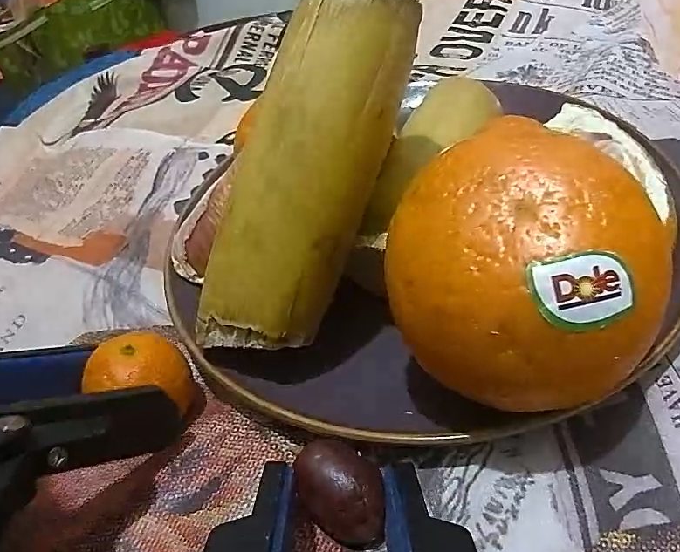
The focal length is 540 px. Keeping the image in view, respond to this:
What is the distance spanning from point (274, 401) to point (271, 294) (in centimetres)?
2.9

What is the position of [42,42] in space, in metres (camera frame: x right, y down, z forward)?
(-0.841, -0.706, 1.288)

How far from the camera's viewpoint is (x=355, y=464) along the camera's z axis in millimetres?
120

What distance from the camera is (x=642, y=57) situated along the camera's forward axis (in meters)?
0.30

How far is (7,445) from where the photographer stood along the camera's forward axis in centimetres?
9.1

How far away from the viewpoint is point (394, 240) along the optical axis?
12.0 cm

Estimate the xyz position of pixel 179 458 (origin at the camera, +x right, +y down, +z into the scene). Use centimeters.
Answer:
(-4.5, 5.0, 14.0)

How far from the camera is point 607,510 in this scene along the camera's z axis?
0.355 ft

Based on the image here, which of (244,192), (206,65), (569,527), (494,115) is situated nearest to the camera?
(569,527)

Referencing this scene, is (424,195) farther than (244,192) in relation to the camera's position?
No

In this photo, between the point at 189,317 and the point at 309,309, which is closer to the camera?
the point at 309,309

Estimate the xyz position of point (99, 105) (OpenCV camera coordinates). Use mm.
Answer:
(-192, -143, 393)

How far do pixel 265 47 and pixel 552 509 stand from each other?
0.43 metres

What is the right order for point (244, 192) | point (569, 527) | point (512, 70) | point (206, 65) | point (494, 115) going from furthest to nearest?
point (206, 65) → point (512, 70) → point (494, 115) → point (244, 192) → point (569, 527)

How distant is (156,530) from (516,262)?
0.11 m

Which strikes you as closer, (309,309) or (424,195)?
(424,195)

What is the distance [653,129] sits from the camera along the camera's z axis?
0.22 meters

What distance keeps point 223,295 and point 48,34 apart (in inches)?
60.87

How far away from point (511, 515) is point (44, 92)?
3.557 ft

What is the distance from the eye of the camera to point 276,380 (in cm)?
15.0

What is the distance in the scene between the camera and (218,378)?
147 mm

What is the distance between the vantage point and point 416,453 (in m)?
0.13

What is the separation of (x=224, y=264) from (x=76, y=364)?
60mm
